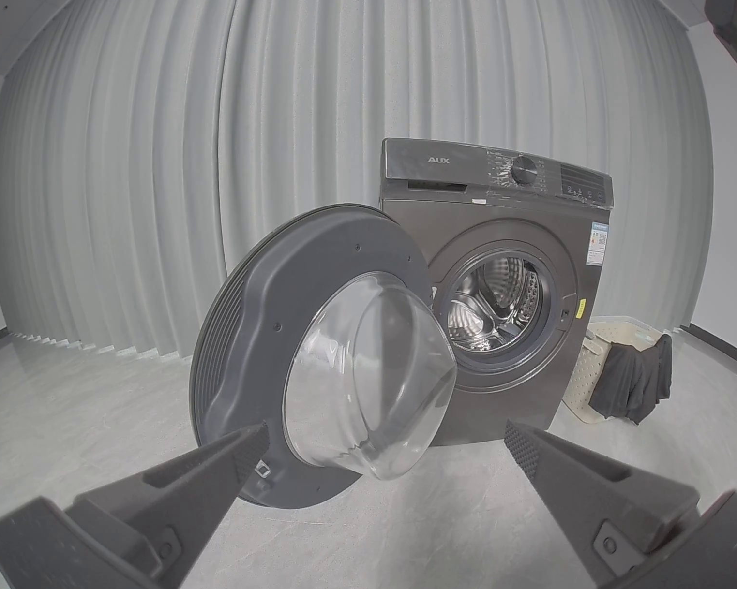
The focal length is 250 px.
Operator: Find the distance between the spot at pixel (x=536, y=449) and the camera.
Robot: 7.1 cm
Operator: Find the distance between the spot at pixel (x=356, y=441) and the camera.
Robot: 24.3 cm
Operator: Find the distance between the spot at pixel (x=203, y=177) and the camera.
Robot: 91.6 cm
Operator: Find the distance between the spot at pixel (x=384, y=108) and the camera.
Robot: 89.8 cm
